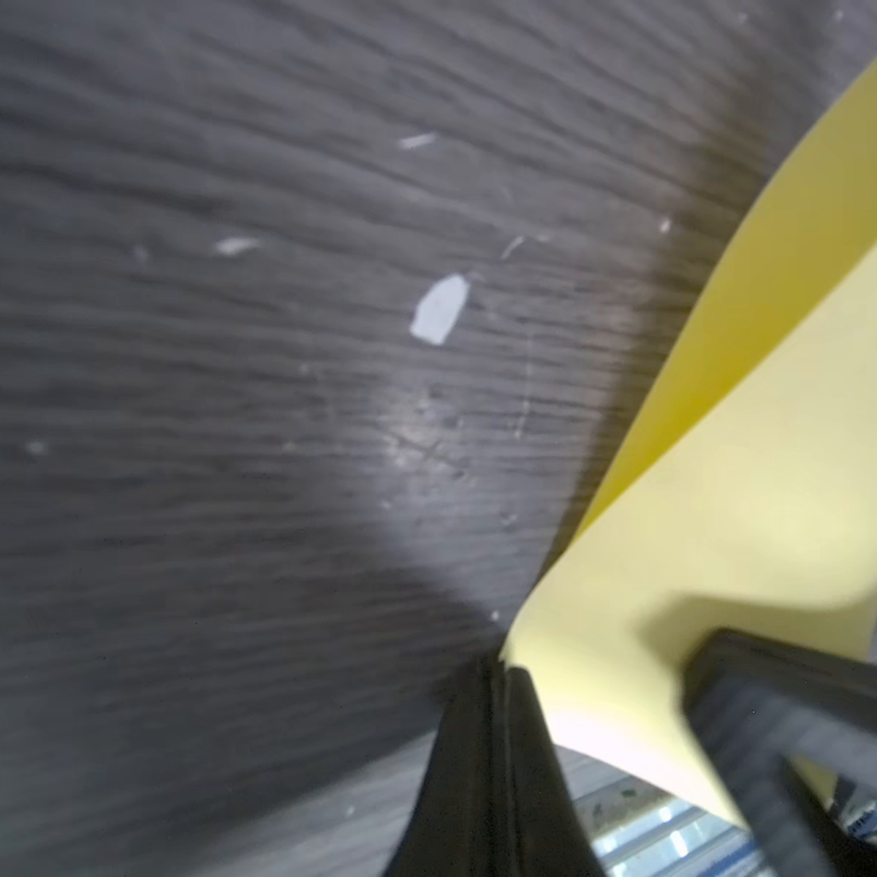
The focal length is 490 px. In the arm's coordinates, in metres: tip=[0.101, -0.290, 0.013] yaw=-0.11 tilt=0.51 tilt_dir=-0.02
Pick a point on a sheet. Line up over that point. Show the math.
Sheet: pixel (756, 487)
Going straight down, the gripper lands at: (475, 701)
Error right in the picture ≈ 0.042 m
Error up in the picture ≈ 0.044 m
Picture right, in the arm's axes = (cos(yaw), sin(yaw)) = (cos(-0.11), sin(-0.11)) = (0.994, -0.110)
Picture up, in the arm's axes = (-sin(yaw), cos(yaw)) = (0.110, 0.994)
Move = error right × picture right + error up × picture up = 0.042 × (0.994, -0.110) + 0.044 × (0.110, 0.994) = (0.047, 0.039) m
New position = tip + move = (0.101, -0.290) + (0.047, 0.039) = (0.148, -0.251) m
Length of the move = √(0.047² + 0.039²) = 0.061 m
Lined up to begin with (within 0.02 m)? 0.061 ≥ 0.02, so no
